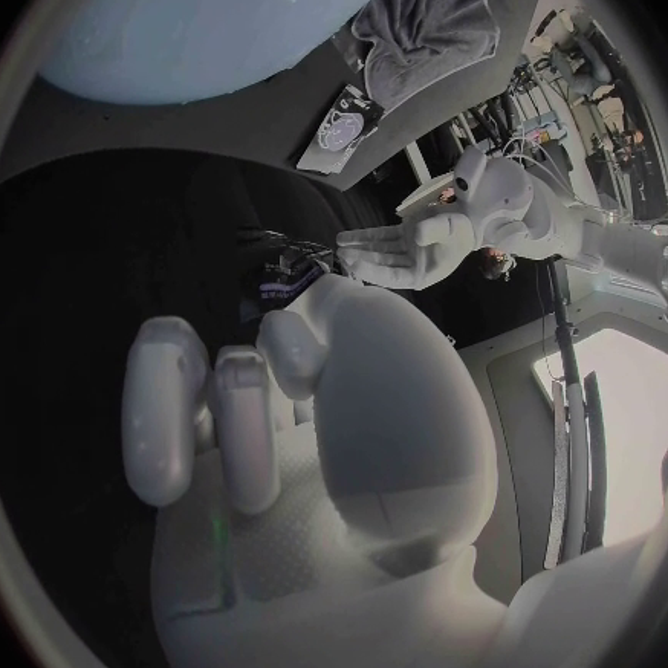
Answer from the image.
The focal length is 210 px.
Operator: please estimate depth for pixel (512, 327)
A) 0.54m
B) 4.41m
C) 1.08m
D) 2.18m
Robot: D) 2.18m
Operator: From where the camera is, is pixel (505, 323) the more distant one compared to pixel (178, 129)?
A) Yes
B) No
Robot: A) Yes
Operator: dist pixel (178, 129) to pixel (375, 194)?
A) 1.17m
B) 1.75m
C) 2.61m
Robot: C) 2.61m
Operator: What's the distance from my viewpoint to pixel (202, 248)?
A) 0.91m
B) 1.61m
C) 0.51m
Robot: C) 0.51m
Operator: Is pixel (379, 181) set back farther from the camera than pixel (330, 179)?
A) Yes
B) No
Robot: A) Yes
